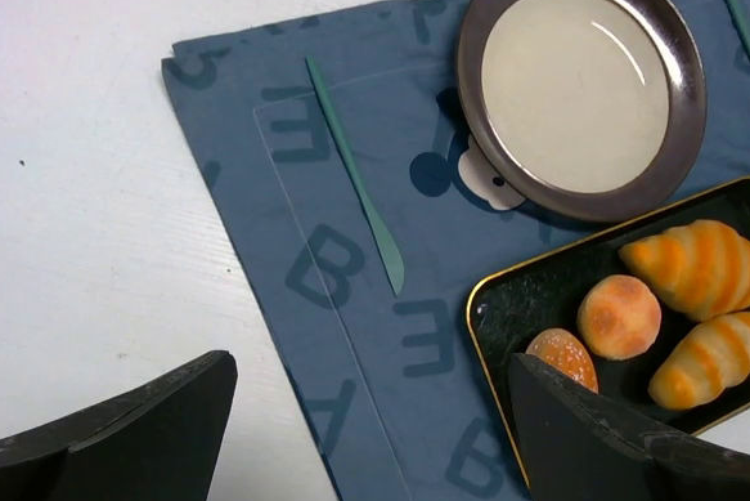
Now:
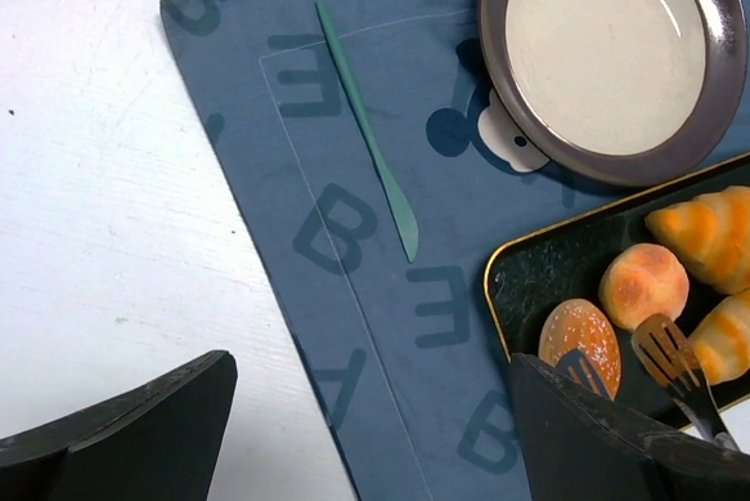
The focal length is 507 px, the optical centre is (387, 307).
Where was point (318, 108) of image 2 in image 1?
[308, 154]
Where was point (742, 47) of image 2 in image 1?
[702, 92]
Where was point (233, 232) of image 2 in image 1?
[229, 270]
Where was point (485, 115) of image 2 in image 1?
[465, 158]
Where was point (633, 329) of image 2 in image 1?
[609, 356]
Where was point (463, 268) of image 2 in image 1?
[447, 301]
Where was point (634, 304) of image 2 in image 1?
[610, 333]
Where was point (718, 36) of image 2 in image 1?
[679, 83]
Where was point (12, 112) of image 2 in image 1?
[22, 163]
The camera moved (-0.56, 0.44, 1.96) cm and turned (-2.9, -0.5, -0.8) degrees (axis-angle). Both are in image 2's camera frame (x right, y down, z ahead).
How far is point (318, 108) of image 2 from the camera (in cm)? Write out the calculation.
Match in image 1: (308, 154)
Lens distortion: small
With the camera's turn undone = (308, 154) rotated by (2.9, 0.5, 0.8) degrees = (314, 125)
Shift in y = 125 - 108 = 17 px
Pixels from centre = 125 - 307 = -182 px
Depth = (focal length * move down - pixels from centre * move ahead) / shift = (507 * 0.44 - (-182) * 1.96) / 17 = (223.08 - (-356.72)) / 17 = 579.8 / 17 = 34.1 cm
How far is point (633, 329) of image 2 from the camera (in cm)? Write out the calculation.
Match in image 1: (609, 356)
Lens distortion: small
With the camera's turn undone = (609, 356) rotated by (2.9, 0.5, 0.8) degrees = (613, 333)
Shift in x = 613 - 633 = -20 px
Pixels from centre = 613 - 387 = 226 px
Depth = (focal length * move right - pixels from centre * move ahead) / shift = (507 * (-0.56) - 226 * 1.96) / (-20) = (-283.92 - 442.96) / (-20) = -726.88 / (-20) = 36.3 cm
